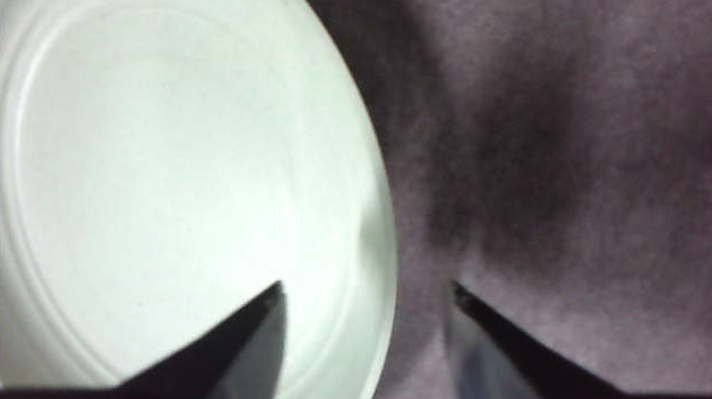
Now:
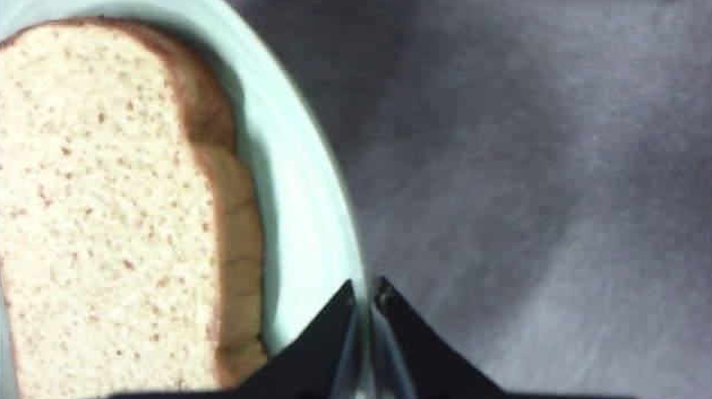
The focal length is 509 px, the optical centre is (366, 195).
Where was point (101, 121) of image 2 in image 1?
out of view
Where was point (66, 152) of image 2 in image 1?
out of view
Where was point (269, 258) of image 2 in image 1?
out of view
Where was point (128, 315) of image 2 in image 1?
out of view
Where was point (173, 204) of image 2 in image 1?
out of view
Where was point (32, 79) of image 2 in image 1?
out of view
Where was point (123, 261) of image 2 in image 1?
out of view
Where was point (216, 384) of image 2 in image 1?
out of view
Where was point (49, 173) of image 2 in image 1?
out of view
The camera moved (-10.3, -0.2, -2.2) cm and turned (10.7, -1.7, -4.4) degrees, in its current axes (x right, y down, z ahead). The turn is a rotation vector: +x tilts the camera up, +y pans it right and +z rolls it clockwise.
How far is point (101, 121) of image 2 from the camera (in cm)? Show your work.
In image 1: out of view, so can't triangulate
Depth by eye ≈ 15.5 cm
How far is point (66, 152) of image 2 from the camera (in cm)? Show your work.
In image 1: out of view, so can't triangulate
Depth by eye ≈ 16.3 cm
